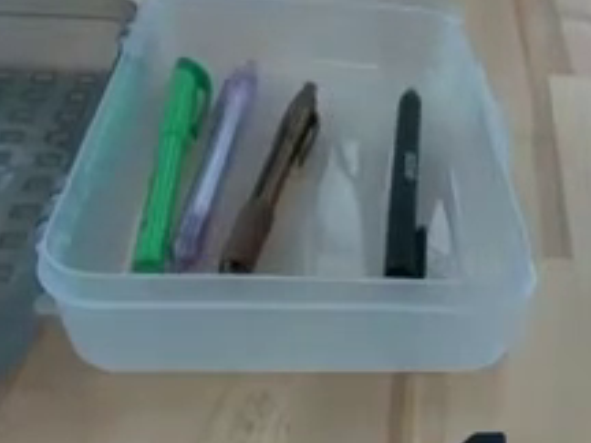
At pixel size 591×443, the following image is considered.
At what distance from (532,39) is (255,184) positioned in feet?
0.692

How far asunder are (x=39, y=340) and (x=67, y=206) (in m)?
0.049

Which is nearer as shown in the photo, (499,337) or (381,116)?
(499,337)

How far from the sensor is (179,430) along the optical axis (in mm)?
263

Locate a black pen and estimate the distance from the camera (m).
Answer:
(406, 179), 0.343 m

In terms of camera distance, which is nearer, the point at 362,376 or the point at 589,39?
the point at 362,376

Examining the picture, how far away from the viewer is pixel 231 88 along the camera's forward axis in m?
0.405

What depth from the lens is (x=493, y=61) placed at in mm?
466

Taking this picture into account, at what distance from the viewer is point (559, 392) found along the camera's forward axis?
26.6 cm

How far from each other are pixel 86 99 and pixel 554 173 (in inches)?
7.87

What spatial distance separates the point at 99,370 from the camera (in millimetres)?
285

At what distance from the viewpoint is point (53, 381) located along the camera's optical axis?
282 mm

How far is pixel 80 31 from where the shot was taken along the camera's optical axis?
0.435 m

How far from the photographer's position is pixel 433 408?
0.263 meters

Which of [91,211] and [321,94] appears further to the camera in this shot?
[321,94]

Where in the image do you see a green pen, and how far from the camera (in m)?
[173, 165], 0.348 m

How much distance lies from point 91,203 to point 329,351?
84 mm

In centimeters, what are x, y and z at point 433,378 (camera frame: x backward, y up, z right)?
(-27.3, -4.9, 4.3)

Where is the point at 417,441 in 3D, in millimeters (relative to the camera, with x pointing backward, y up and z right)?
(-253, -64, 35)
